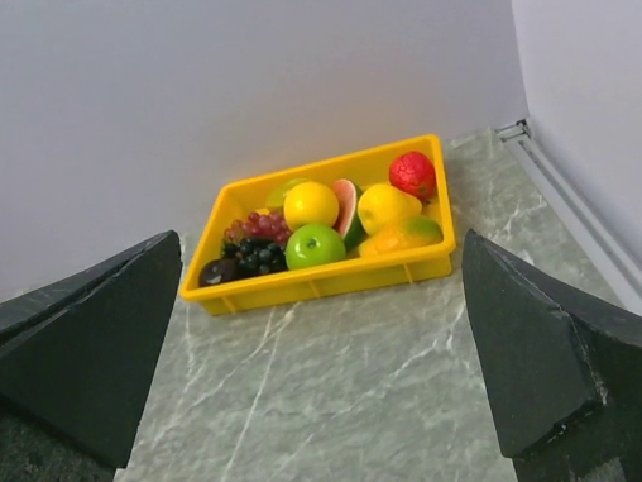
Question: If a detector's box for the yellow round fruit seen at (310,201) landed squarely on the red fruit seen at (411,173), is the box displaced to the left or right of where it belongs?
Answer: right

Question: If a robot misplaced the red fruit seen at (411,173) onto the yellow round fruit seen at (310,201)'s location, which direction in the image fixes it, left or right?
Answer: right

